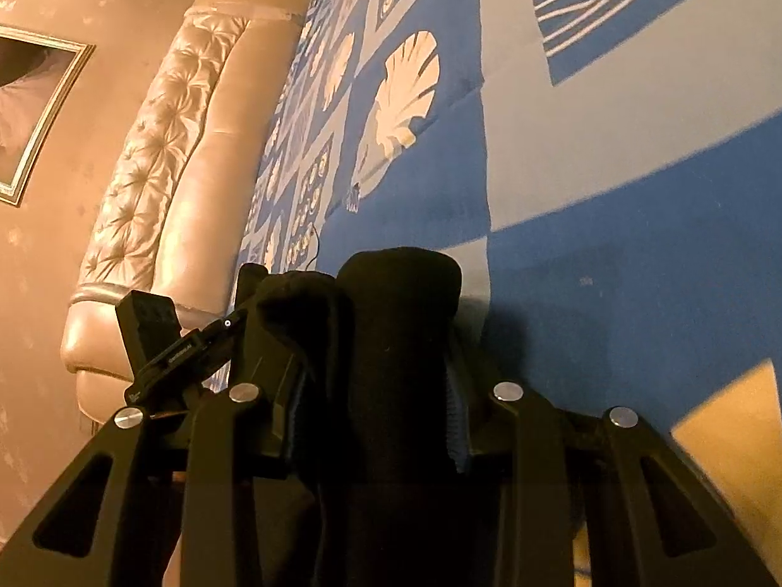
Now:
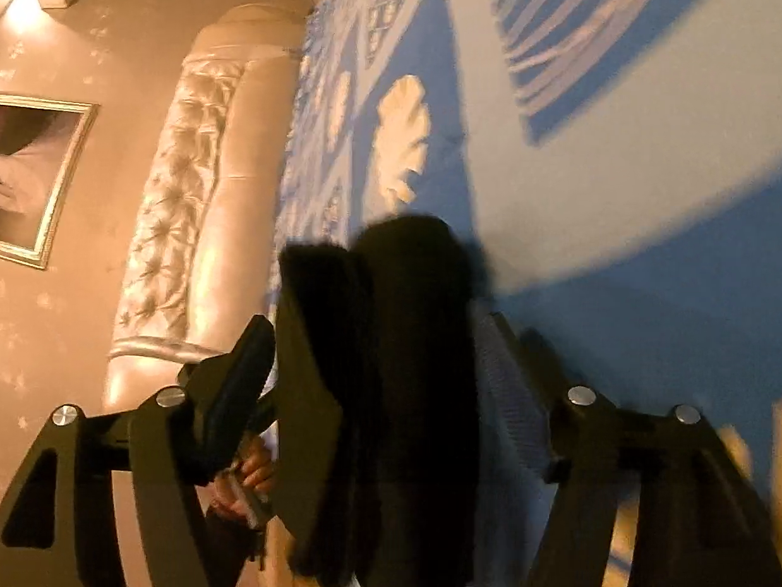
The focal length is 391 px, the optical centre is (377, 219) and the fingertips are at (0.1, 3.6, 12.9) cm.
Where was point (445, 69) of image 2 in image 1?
[462, 24]
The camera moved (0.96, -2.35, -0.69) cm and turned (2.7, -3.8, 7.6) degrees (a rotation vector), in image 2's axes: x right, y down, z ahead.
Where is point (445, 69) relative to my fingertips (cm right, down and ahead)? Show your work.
Same point in image 1: (462, 24)
Lens distortion: too large to triangulate
Depth by eye ≈ 20.5 cm
Right of the camera ≈ 3.8 cm
Down from the camera ≈ -8.4 cm
From the fingertips = (right, down, depth) - fingertips = (3.8, -8.4, 20.5) - (0.1, 3.6, 12.9) = (3.7, -12.0, 7.6) cm
Is that point where the fingertips would close? no
